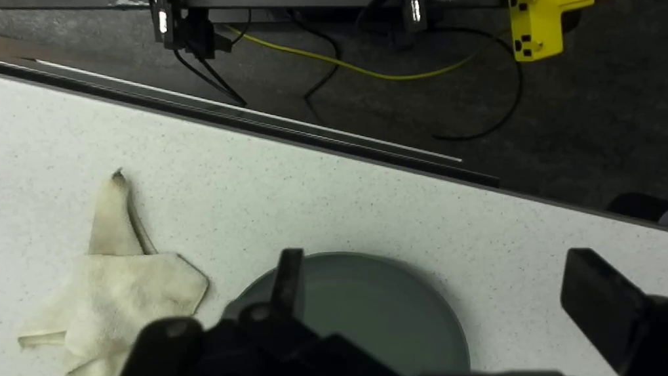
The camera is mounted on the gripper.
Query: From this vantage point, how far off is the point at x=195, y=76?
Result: 1.375 m
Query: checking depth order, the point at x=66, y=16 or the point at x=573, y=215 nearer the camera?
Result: the point at x=573, y=215
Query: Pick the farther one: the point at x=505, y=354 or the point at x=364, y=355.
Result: the point at x=505, y=354
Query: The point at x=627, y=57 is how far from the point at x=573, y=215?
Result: 1.109 m
